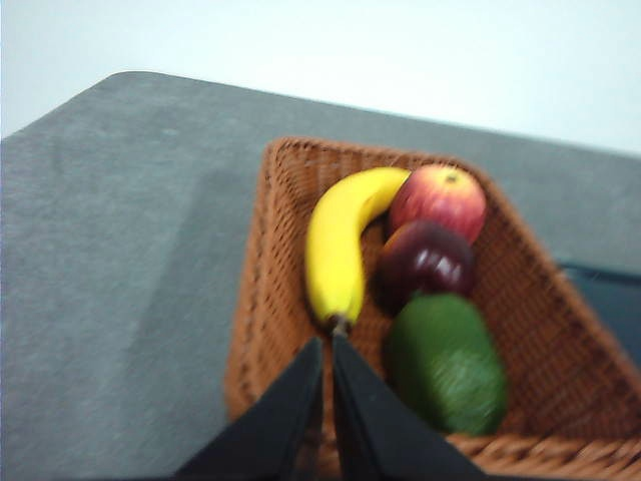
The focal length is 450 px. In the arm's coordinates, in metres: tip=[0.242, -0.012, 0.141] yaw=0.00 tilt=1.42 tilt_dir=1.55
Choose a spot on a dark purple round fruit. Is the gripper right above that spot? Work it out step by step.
Dark purple round fruit: pixel (428, 263)
Where the gripper would land: below the image
Gap right in the image: about 0.069 m
Gap up in the image: about 0.141 m
Image right, in the arm's axes = (cos(yaw), sin(yaw)) = (cos(0.00), sin(0.00)) = (1.000, 0.000)
Image up, in the arm's axes = (-sin(yaw), cos(yaw)) = (0.000, 1.000)
Move = gap right * image right + gap up * image up = 0.069 * (1.000, 0.000) + 0.141 * (0.000, 1.000) = (0.069, 0.141) m
Target = tip + move = (0.242, -0.012) + (0.069, 0.141) = (0.311, 0.129) m
Length of the move = sqrt(0.069^2 + 0.141^2) = 0.157 m
Lined up (within 0.02 m)? 0.157 >= 0.02, so no
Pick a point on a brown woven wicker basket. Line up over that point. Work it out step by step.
Brown woven wicker basket: pixel (254, 301)
Where the gripper would land: below the image
Gap right in the image: about -0.028 m
Gap up in the image: about 0.085 m
Image right, in the arm's axes = (cos(yaw), sin(yaw)) = (cos(0.00), sin(0.00)) = (1.000, 0.000)
Image up, in the arm's axes = (-sin(yaw), cos(yaw)) = (0.000, 1.000)
Move = gap right * image right + gap up * image up = -0.028 * (1.000, 0.000) + 0.085 * (0.000, 1.000) = (-0.028, 0.085) m
Target = tip + move = (0.242, -0.012) + (-0.028, 0.085) = (0.214, 0.073) m
Length of the move = sqrt((-0.028)^2 + 0.085^2) = 0.089 m
Lined up already (within 0.02 m)? 0.089 >= 0.02, so no
